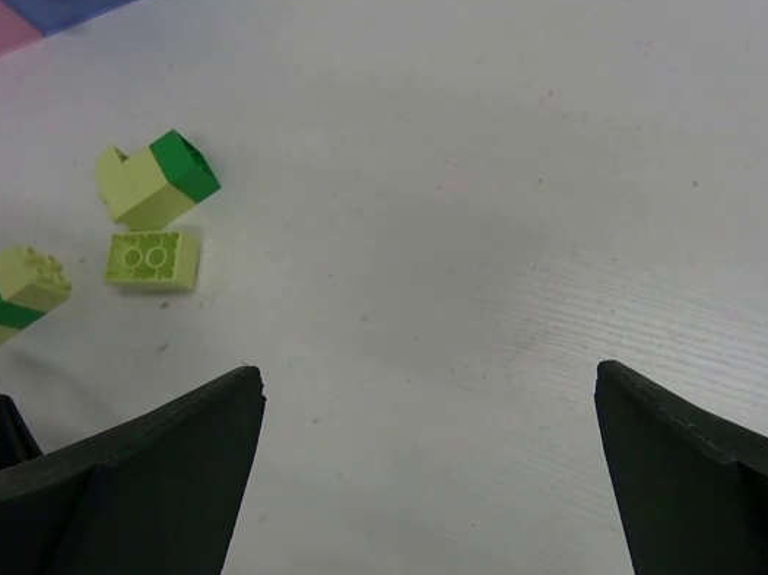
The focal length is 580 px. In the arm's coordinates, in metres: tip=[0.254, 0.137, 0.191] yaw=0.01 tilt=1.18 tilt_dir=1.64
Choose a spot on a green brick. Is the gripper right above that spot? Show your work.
Green brick: pixel (184, 165)
Where the gripper would land: (485, 431)
Offset right in the picture ≈ -0.171 m
Offset up in the picture ≈ 0.155 m
Picture right, in the arm's axes = (cos(yaw), sin(yaw)) = (cos(0.01), sin(0.01)) = (1.000, 0.010)
Picture up, in the arm's axes = (-sin(yaw), cos(yaw)) = (-0.010, 1.000)
Move = offset right × picture right + offset up × picture up = -0.171 × (1.000, 0.010) + 0.155 × (-0.010, 1.000) = (-0.173, 0.153) m
Target = tip + move = (0.254, 0.137) + (-0.173, 0.153) = (0.081, 0.290) m
Length of the move = √((-0.173)² + 0.153²) = 0.231 m
Lined up (within 0.02 m)? 0.231 ≥ 0.02, so no
